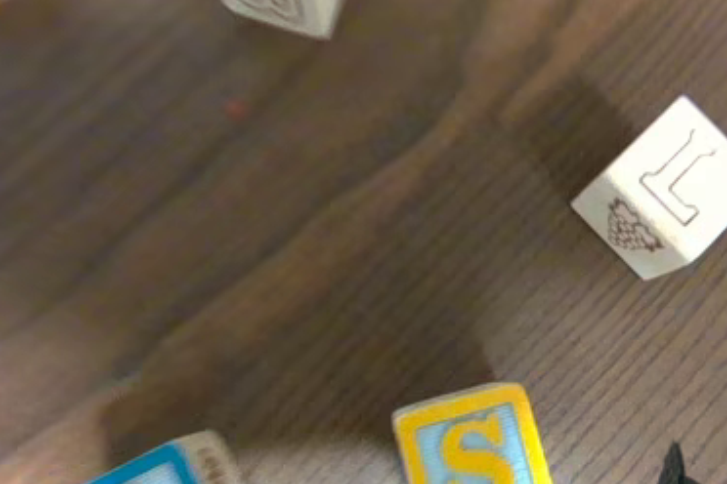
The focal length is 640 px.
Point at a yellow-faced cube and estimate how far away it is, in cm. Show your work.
Location: (470, 445)
Endpoints: (411, 481), (540, 444)
Size in the image = sqrt((540 - 411)^2 + (481 - 444)^2) = 134 px
Physical size ≈ 2.9 cm
Distance from the camera = focal length * physical size / size in the image = 640 * 2.9 / 134 = 13.9 cm
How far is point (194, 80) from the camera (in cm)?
17.4
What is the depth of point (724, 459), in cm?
17.4
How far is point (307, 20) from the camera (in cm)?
17.0
